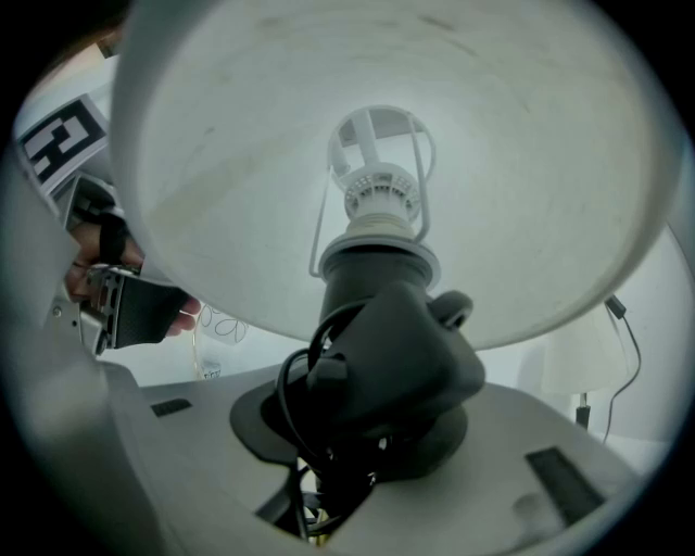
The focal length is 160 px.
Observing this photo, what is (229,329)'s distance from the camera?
33.9 cm

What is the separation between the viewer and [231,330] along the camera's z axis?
34.2 centimetres

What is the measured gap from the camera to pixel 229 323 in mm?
342

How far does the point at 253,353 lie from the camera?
0.511 m

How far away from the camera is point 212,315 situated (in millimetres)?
327

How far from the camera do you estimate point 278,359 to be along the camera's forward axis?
0.470 m

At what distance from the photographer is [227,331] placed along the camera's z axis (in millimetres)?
335
